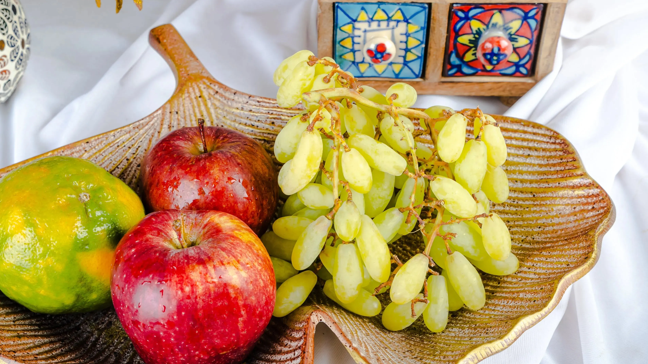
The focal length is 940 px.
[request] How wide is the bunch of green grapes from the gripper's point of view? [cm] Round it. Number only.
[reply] 14
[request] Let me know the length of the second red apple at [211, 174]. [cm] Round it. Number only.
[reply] 7
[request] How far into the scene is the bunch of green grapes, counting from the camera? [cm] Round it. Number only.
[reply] 47
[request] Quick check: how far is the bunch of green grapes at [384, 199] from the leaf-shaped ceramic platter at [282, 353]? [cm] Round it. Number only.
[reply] 9
